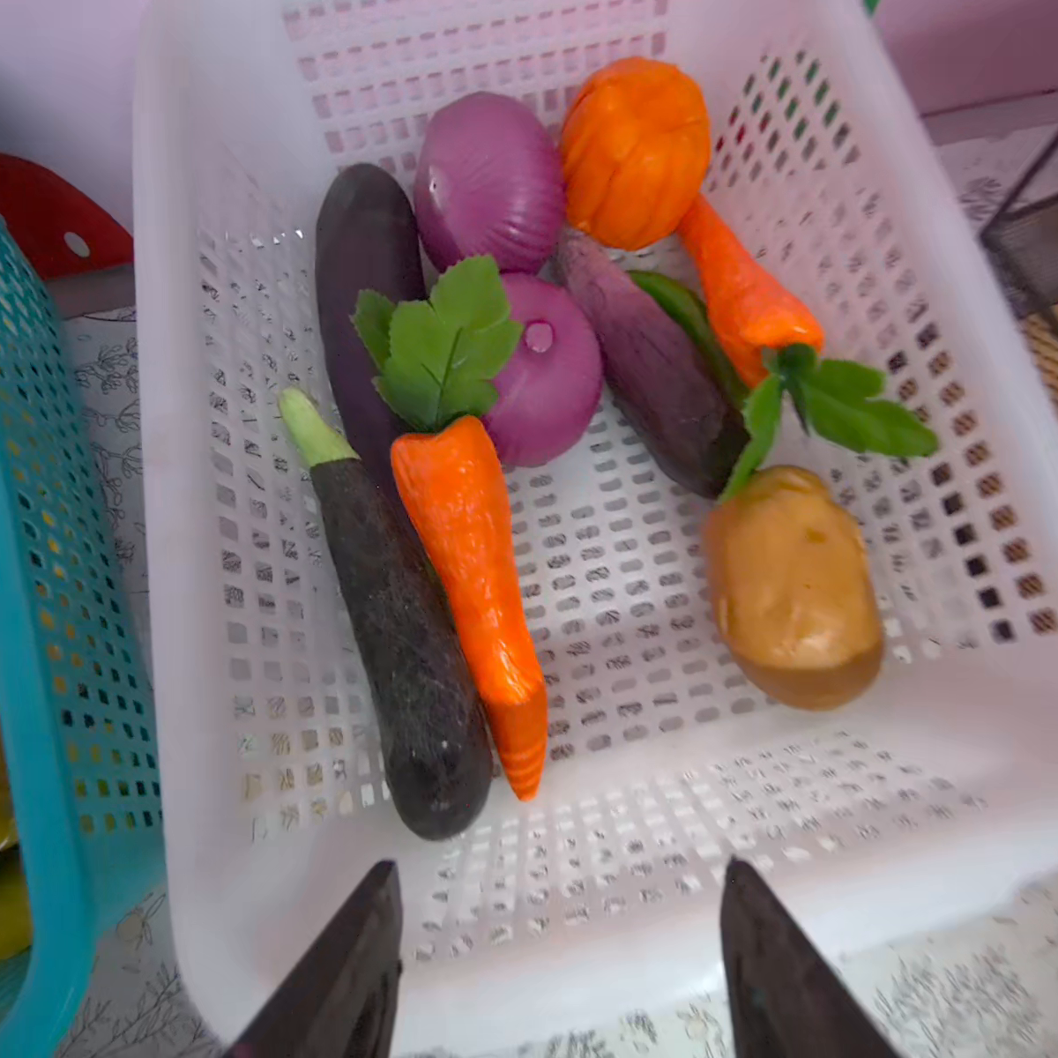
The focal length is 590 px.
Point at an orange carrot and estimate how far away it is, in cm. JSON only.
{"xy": [467, 567], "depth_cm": 22.0}
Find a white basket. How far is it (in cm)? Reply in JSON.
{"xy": [1027, 796], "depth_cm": 16.0}
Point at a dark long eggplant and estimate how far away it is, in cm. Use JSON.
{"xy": [403, 642], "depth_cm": 21.7}
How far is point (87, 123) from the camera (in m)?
0.272
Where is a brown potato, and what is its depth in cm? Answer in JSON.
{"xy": [798, 587], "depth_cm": 21.2}
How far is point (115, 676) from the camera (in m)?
0.230
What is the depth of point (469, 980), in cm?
14.3
